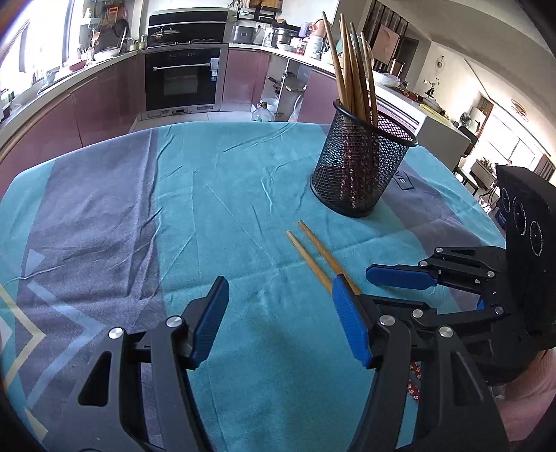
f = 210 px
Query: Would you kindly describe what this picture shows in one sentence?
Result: A black robotic gripper reaches over a blue table where two thin sticks lie near a black mesh holder containing more sticks, with a kitchen in the background.
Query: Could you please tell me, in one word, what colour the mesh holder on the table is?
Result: Black
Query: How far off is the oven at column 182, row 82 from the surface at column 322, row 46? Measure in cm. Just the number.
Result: 133.6
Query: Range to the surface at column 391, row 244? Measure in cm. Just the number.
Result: 19.4
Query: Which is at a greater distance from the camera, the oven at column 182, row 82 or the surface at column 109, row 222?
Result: oven at column 182, row 82
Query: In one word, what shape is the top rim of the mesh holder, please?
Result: Round
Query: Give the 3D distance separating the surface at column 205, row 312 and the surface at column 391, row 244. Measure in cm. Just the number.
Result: 18.3
